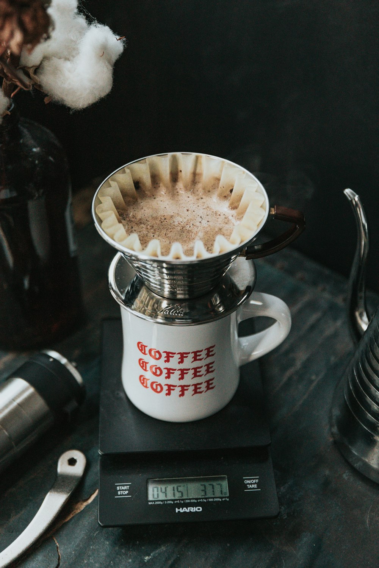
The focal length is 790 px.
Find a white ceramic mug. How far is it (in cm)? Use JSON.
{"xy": [194, 359], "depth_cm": 51.8}
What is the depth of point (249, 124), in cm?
71.5
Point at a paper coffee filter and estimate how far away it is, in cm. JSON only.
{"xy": [187, 177], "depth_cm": 52.9}
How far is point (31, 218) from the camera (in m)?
0.577
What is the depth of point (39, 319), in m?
0.635
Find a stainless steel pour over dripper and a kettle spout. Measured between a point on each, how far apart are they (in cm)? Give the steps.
Stainless steel pour over dripper: at (201, 268), depth ≈ 46.6 cm
Kettle spout: at (358, 272), depth ≈ 57.0 cm
Difference in the image plane ≈ 11.5 cm
Depth difference = 57.0 - 46.6 = 10.4 cm
Straight-line distance = √(difference in the image plane² + depth difference²) = √(11.5² + 10.4²) = 15.5 cm
